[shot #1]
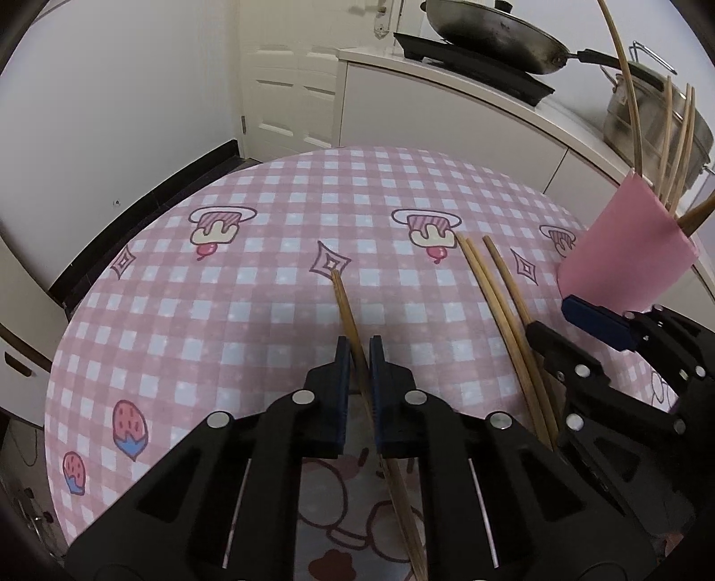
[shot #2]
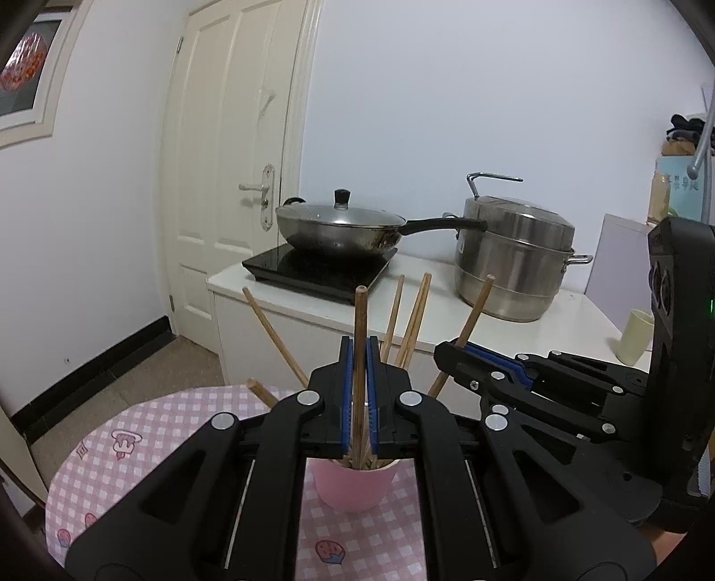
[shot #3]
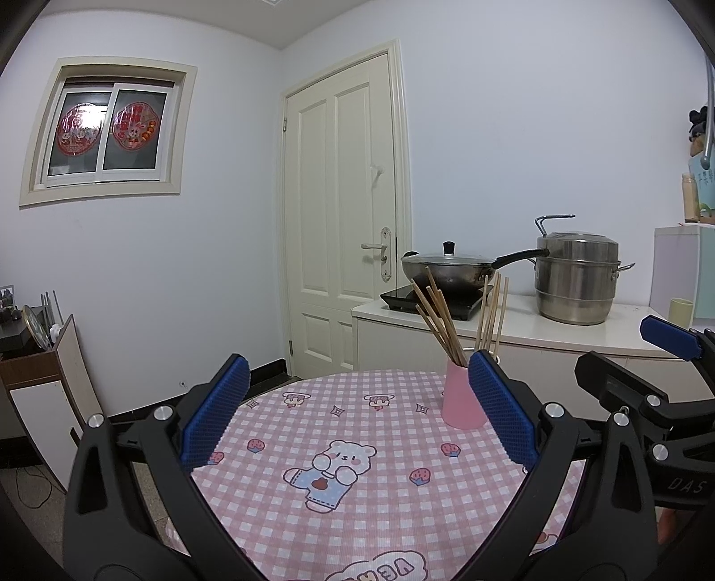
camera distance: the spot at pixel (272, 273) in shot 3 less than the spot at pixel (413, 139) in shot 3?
no

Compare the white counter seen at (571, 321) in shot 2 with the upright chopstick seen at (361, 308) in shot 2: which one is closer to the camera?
the upright chopstick

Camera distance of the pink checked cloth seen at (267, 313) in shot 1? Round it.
0.14 m

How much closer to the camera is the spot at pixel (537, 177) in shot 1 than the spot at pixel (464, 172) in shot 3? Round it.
0.68 m

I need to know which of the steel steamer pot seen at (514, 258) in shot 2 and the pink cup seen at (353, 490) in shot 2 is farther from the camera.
the steel steamer pot

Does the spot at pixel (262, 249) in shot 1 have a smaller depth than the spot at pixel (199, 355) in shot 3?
yes

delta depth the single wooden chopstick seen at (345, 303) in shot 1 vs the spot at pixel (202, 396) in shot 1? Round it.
0.04 m

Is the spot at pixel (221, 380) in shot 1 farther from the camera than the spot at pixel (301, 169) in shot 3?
no

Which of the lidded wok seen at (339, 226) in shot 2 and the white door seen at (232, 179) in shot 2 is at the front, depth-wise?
the lidded wok

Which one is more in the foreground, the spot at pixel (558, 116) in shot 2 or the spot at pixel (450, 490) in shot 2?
the spot at pixel (450, 490) in shot 2

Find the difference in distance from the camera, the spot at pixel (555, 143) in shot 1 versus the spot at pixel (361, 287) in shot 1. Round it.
0.13 m

